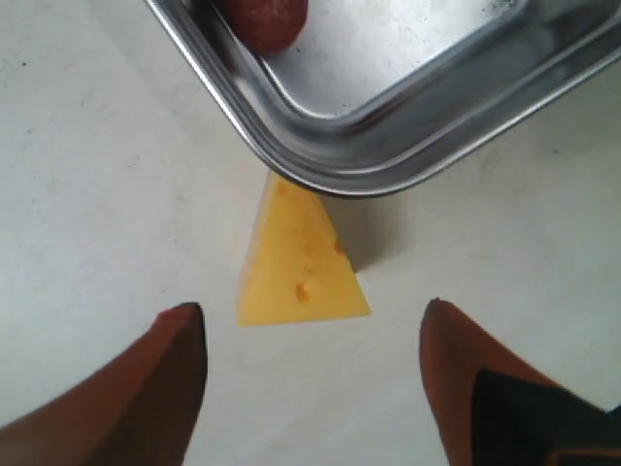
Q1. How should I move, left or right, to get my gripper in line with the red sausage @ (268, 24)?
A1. Left!

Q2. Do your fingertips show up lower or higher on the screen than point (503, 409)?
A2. In the image, the fingertips appear higher than point (503, 409).

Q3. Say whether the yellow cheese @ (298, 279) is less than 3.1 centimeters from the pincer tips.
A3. no

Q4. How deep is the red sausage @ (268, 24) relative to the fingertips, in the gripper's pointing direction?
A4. 7.2 centimeters ahead.

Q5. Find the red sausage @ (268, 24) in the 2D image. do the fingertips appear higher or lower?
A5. In the 2D image, the fingertips appear lower than the red sausage @ (268, 24).

